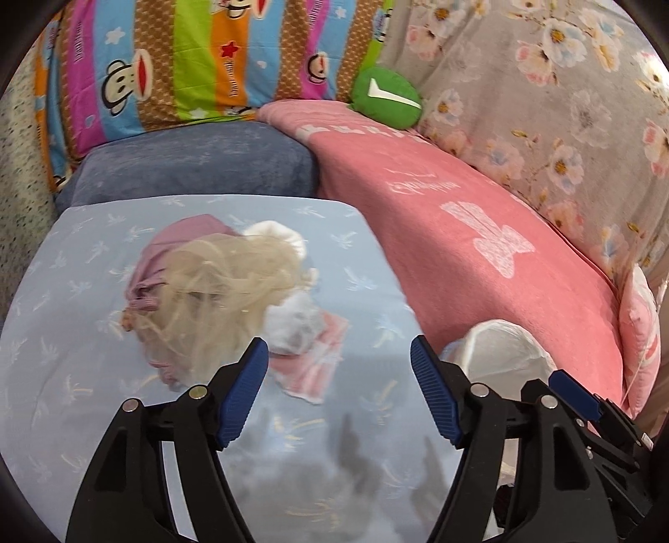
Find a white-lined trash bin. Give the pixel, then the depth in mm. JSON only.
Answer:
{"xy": [502, 355], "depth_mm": 377}

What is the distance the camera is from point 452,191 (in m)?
0.610

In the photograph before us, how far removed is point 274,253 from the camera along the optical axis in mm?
230

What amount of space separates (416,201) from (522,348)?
35.1cm

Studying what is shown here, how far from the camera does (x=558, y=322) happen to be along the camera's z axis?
0.358m

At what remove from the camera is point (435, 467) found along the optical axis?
196 millimetres

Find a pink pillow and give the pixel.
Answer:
(640, 334)

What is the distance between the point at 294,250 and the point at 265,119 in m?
0.846

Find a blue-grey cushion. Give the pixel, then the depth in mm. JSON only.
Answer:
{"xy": [188, 163], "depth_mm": 507}

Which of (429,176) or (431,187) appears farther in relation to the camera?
(429,176)

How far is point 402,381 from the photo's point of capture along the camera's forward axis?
0.263 metres

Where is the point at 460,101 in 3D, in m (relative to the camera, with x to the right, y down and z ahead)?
(0.510, -0.728, 0.821)

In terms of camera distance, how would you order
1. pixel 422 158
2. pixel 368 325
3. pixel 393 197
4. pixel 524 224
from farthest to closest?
1. pixel 422 158
2. pixel 524 224
3. pixel 393 197
4. pixel 368 325

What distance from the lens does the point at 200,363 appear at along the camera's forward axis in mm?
184

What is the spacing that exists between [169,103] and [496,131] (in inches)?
47.40

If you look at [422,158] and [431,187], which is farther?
[422,158]

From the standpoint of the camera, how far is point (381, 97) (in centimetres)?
96.1

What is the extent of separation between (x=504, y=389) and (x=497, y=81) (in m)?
1.051

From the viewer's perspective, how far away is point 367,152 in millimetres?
637

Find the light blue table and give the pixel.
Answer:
(84, 397)

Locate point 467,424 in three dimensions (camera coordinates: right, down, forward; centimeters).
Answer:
(4.0, 4.7, 6.3)

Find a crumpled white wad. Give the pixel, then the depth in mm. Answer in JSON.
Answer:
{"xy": [291, 322], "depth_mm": 222}

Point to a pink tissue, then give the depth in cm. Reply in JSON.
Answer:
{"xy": [318, 368], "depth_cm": 24.5}
